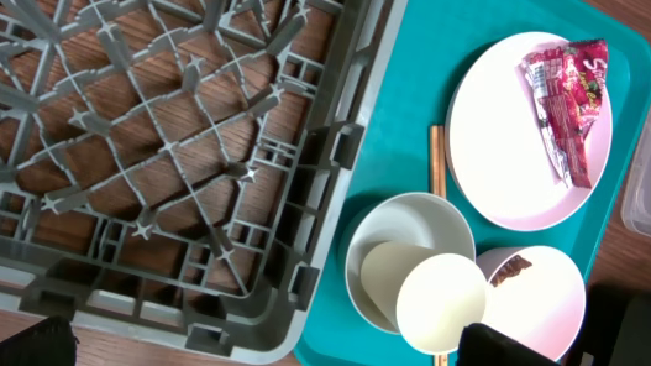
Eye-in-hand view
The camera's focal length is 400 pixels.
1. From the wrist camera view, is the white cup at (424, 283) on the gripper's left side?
No
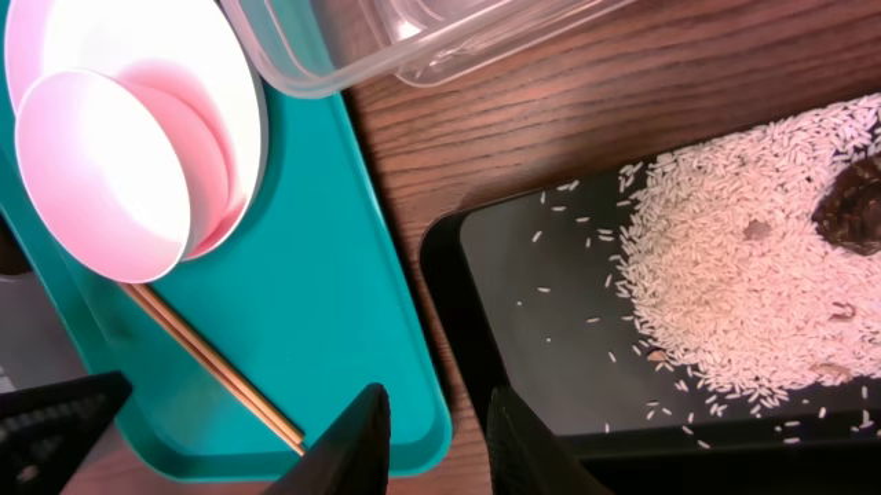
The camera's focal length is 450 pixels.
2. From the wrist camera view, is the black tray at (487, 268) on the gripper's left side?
No
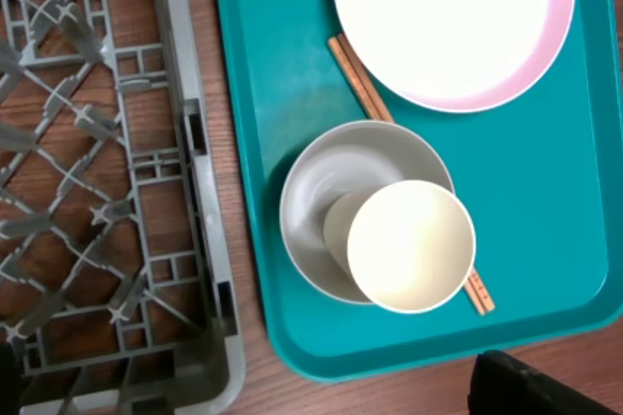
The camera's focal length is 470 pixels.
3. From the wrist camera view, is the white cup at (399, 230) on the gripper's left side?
No
